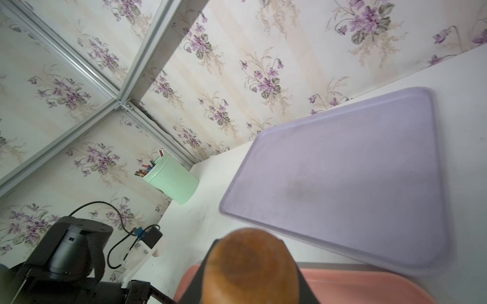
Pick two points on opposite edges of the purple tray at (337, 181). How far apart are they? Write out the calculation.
Real span ≈ 38.5 cm
Edge pixels: (219, 204), (441, 178)
Span in pixels = √((441 - 219)² + (204 - 178)²) = 224 px
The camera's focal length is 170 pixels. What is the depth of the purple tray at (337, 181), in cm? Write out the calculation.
Depth = focal length · real span / span in pixels = 170 · 38.5 / 224 = 29.2 cm
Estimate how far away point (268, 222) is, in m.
0.308
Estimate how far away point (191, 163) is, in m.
0.829
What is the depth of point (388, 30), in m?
0.317
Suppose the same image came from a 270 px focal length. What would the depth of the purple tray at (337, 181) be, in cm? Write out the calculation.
Depth = focal length · real span / span in pixels = 270 · 38.5 / 224 = 46.4 cm
